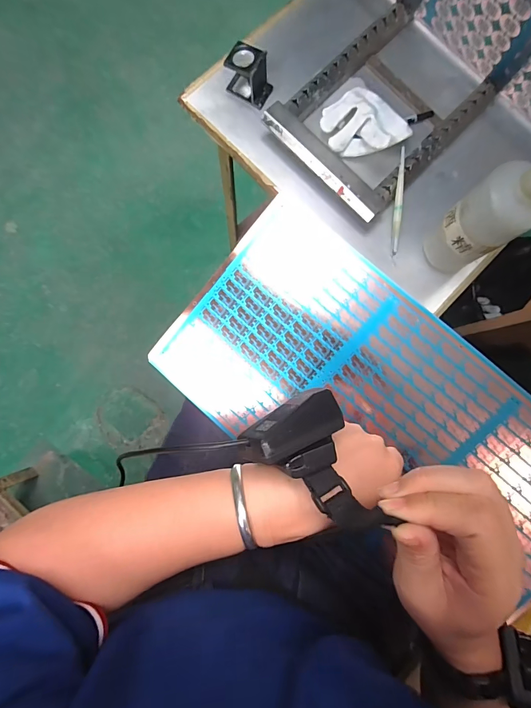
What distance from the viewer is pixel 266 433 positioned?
208 mm

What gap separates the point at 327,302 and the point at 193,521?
0.255 m

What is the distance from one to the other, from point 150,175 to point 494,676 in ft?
3.803

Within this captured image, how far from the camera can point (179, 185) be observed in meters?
1.000

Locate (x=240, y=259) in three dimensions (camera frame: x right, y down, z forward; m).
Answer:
(-0.028, -0.107, 0.400)

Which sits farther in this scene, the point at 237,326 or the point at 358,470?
the point at 237,326

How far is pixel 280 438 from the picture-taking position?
208 mm

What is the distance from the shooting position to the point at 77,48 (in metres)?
0.985

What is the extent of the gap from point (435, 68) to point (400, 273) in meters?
0.326

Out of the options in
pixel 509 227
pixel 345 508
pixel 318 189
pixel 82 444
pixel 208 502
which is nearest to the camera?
pixel 345 508

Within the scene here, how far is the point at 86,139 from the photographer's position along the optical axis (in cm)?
100.1

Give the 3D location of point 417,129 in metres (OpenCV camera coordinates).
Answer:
(0.217, -0.319, 0.502)

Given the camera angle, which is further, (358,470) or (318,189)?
(318,189)

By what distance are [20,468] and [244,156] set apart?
2.975ft

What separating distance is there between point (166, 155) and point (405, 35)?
68.9 centimetres

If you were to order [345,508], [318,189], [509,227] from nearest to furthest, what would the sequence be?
1. [345,508]
2. [509,227]
3. [318,189]

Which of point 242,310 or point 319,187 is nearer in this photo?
point 242,310

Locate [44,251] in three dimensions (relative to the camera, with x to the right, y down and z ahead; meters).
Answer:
(-0.611, -0.283, 0.978)

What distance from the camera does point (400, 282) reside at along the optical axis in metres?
0.475

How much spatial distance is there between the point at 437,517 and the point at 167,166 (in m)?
1.097

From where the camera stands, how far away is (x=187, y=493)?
0.803ft

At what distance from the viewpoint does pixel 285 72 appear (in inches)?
19.94

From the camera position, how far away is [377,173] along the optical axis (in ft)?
1.632
